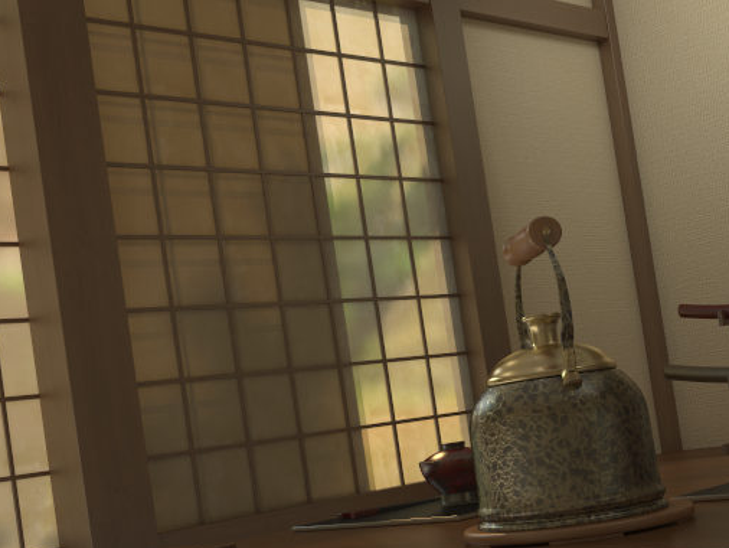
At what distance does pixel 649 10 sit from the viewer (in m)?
6.50

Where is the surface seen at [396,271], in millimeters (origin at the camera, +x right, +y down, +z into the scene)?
(131, -7, 5260)

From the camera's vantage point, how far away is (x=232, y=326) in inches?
180

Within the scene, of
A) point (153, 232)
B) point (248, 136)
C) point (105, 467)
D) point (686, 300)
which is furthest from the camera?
point (686, 300)

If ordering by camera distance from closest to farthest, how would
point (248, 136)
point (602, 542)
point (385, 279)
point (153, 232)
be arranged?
point (602, 542) < point (153, 232) < point (248, 136) < point (385, 279)

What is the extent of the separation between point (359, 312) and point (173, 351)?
3.10 feet

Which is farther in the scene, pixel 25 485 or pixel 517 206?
pixel 517 206

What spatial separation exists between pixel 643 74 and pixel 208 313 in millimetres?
3011

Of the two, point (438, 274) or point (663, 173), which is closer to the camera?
point (438, 274)

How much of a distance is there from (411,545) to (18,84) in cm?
316

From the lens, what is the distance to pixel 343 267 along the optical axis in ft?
16.5

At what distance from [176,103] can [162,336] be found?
2.81 feet

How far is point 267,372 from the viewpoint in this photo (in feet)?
15.3

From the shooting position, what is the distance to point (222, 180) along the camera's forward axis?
4682 millimetres

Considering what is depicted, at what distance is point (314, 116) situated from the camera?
200 inches

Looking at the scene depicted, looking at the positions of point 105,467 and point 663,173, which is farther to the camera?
point 663,173

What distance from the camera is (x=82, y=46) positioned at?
4.24 metres

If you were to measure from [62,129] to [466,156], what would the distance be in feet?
6.63

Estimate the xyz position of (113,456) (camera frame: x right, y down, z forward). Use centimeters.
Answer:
(-80, 58, 401)

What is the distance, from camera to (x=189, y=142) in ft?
15.1

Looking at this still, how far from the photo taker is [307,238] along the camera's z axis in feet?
16.2

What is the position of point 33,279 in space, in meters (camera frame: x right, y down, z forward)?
(-1.06, 0.02, 4.08)

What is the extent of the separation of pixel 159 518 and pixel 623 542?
10.9 feet
